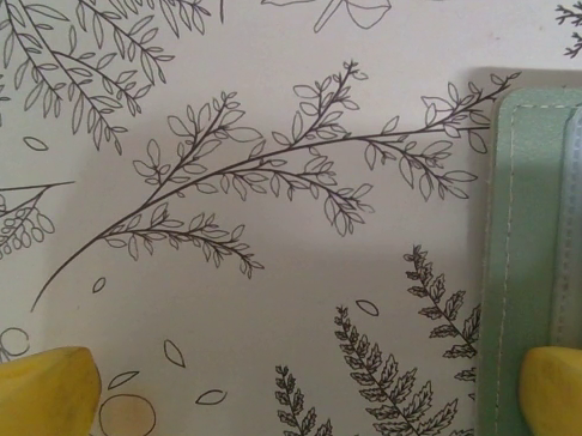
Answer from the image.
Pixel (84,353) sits 9 centimetres from the camera.
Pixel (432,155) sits 9 centimetres from the camera.
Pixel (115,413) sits 11 centimetres from the camera.
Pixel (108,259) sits 10 centimetres from the camera.
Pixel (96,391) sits 9 centimetres from the camera.
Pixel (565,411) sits 8 centimetres from the camera.
